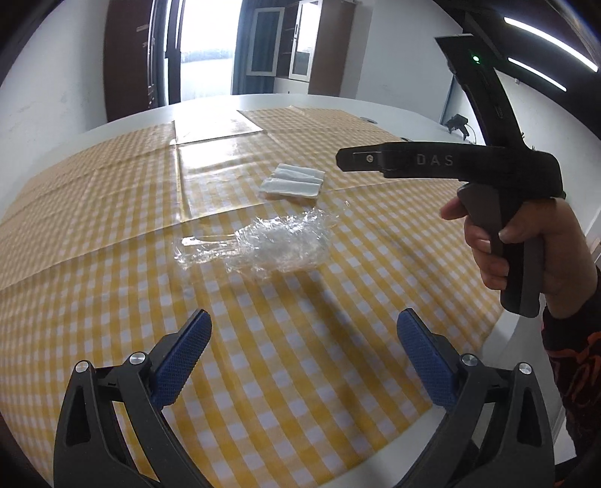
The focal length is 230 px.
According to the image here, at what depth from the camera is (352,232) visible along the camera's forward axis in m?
0.248

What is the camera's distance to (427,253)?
240 mm

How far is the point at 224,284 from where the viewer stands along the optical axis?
180 millimetres

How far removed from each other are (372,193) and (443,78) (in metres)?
3.443

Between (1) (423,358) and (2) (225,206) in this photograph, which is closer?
(1) (423,358)

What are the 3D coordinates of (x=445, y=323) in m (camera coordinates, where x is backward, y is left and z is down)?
(-0.176, -0.130, 0.069)

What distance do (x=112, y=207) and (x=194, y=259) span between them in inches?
6.92

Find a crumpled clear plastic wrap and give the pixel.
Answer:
(259, 244)

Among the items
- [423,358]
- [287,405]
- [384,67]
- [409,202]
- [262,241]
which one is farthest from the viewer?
[384,67]

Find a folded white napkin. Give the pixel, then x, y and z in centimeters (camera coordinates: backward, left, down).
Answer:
(293, 182), at (-30.1, 1.4, -8.8)

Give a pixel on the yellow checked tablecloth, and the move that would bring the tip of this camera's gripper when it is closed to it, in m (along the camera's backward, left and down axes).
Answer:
(112, 210), offset (-0.096, 0.255, -0.086)

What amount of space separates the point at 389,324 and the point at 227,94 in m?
3.699

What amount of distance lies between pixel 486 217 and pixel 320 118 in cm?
63.0

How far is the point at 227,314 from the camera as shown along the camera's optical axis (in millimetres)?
162

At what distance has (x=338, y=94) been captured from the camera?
2135 mm

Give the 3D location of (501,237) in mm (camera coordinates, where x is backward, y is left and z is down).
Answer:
(-115, -135, -7)

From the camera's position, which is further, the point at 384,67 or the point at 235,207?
the point at 384,67

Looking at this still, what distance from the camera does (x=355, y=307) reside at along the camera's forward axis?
0.592 feet

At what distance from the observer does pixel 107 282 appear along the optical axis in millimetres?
156

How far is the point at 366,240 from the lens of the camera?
0.241m
